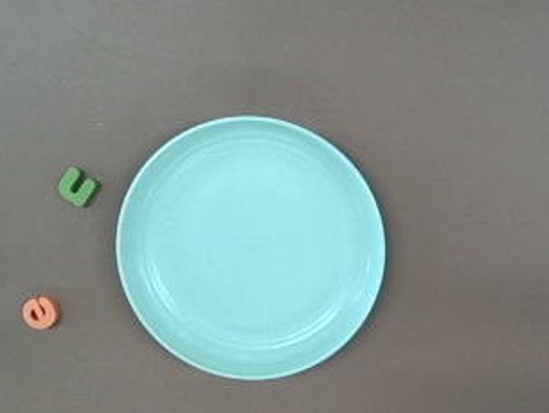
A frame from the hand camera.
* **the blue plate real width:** 19.8 cm.
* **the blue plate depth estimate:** 53.5 cm.
